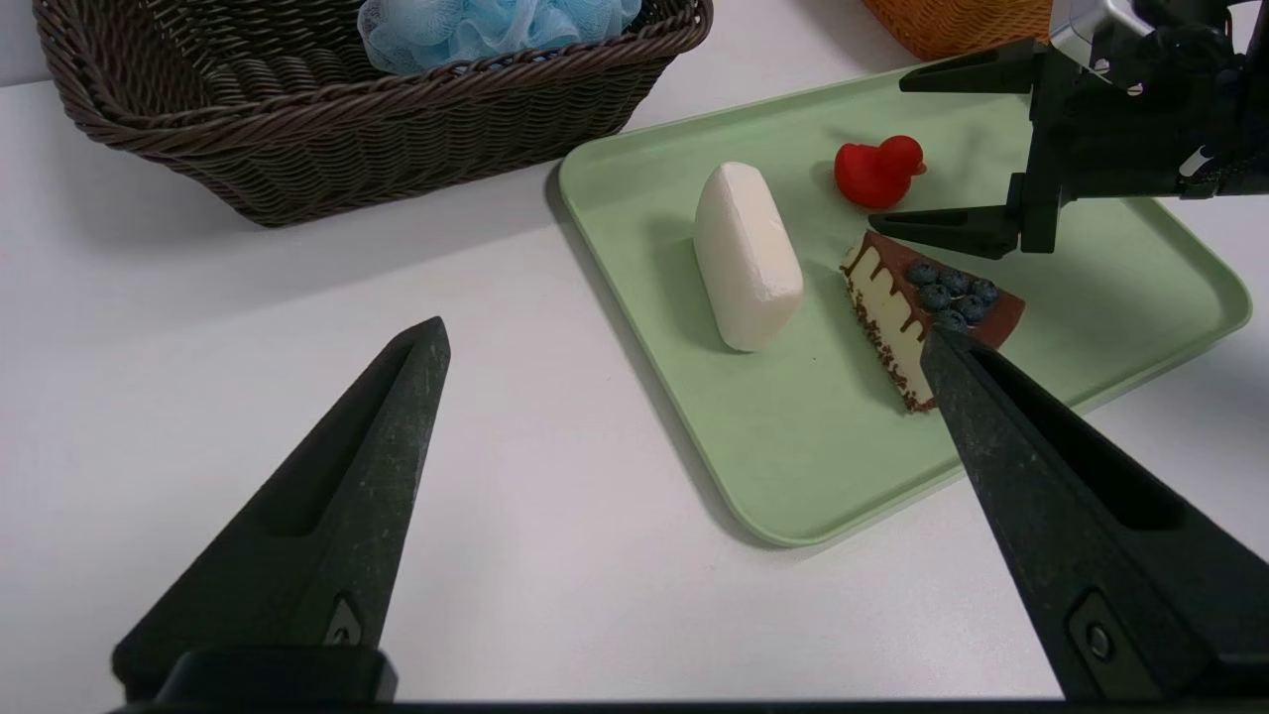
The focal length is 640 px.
The estimated length of the soap located at 747,255 is 3.7 inches.
The image puts the soap located at 747,255 at a depth of 12.0 inches.
